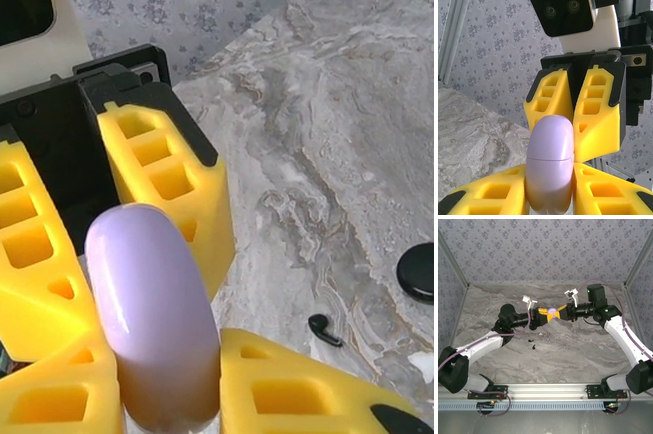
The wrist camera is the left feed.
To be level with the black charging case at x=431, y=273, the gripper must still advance 0.211 m.
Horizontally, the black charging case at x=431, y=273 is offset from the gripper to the right.
